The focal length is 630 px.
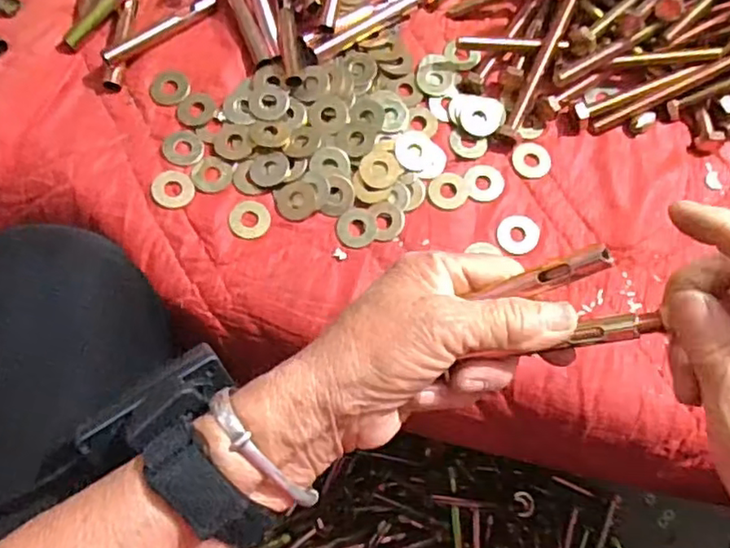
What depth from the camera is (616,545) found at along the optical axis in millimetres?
730

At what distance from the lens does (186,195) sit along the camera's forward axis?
388 millimetres

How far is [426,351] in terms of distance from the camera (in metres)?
0.254

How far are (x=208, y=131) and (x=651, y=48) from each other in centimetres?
29.3

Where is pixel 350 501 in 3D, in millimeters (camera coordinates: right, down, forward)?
(-15, 239, 667)

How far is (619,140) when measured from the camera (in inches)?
16.18

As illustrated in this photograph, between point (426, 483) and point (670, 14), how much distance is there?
49.0 cm

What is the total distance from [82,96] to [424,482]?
49.3 centimetres

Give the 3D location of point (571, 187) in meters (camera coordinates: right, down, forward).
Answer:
(0.131, -0.055, 0.400)

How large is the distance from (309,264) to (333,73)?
12.9cm

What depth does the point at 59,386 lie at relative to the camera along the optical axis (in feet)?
1.024

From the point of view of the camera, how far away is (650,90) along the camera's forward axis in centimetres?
41.1

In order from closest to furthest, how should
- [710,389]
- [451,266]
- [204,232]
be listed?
[710,389], [451,266], [204,232]

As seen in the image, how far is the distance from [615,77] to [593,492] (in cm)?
51.3

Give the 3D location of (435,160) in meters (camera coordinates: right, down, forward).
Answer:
(0.044, -0.072, 0.399)

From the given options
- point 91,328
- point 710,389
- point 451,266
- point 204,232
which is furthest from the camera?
point 204,232

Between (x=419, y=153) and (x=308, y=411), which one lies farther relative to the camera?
(x=419, y=153)

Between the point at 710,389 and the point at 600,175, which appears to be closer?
the point at 710,389

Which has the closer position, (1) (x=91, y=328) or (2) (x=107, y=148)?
(1) (x=91, y=328)

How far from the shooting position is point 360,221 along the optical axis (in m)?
0.387

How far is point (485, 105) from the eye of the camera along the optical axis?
410 millimetres

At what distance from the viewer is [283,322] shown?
0.370m

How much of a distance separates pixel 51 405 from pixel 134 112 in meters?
0.196
